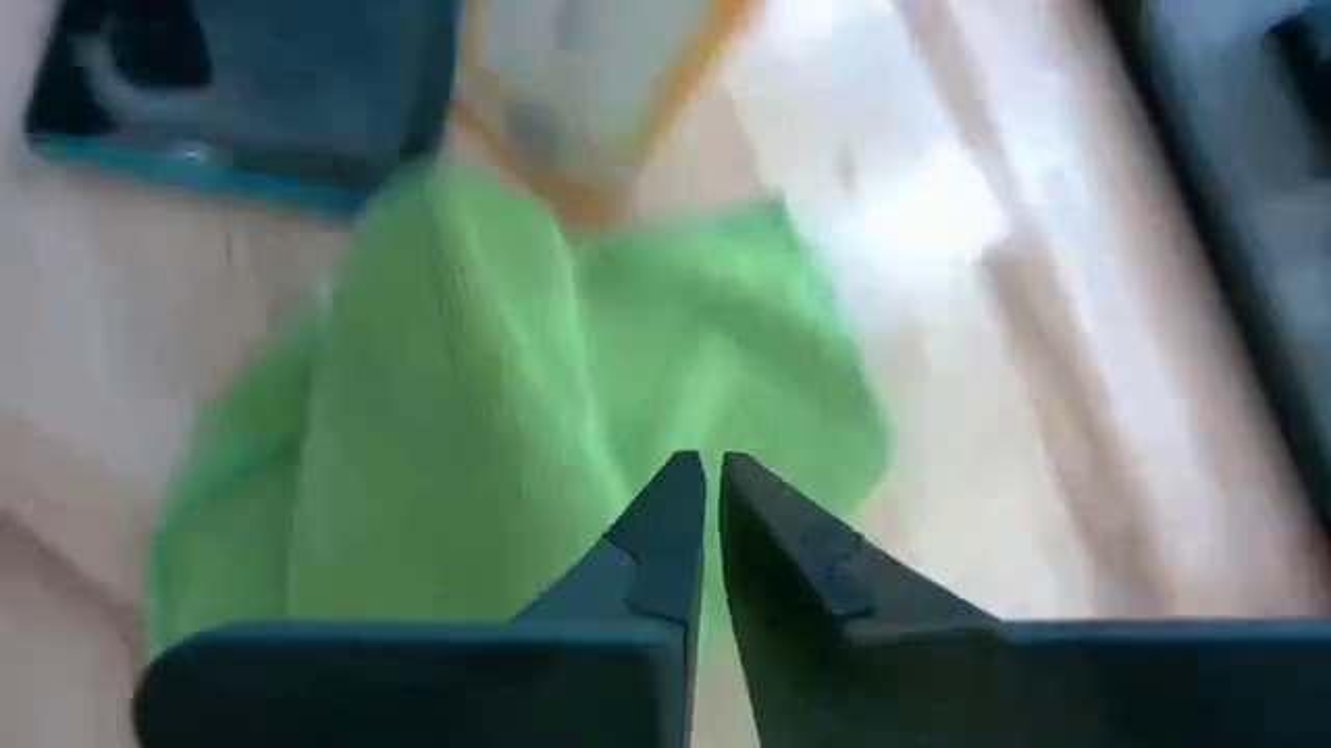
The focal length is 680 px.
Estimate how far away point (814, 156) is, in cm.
29.3
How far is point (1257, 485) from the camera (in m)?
0.36
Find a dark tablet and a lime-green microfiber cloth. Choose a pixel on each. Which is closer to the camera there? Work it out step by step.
Dark tablet: pixel (271, 100), depth ≈ 21.9 cm
Lime-green microfiber cloth: pixel (464, 377), depth ≈ 17.3 cm
Comparison: 17.3 < 21.9
Closer to the camera: lime-green microfiber cloth
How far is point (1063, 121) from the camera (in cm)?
35.3
